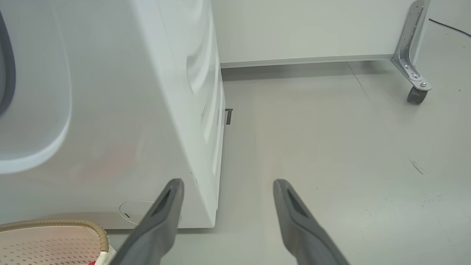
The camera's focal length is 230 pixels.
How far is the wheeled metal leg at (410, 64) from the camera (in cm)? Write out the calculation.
Actual span ≈ 24.5 cm
Edge pixels: (408, 13), (412, 102)
Apparent span = √((412 - 408)² + (102 - 13)²) = 89 px
Distance = focal length × actual span / apparent span = 230 × 24.5 / 89 = 63.3 cm
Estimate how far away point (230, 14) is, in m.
0.659
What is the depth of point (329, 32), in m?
0.667
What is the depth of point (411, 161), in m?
0.508
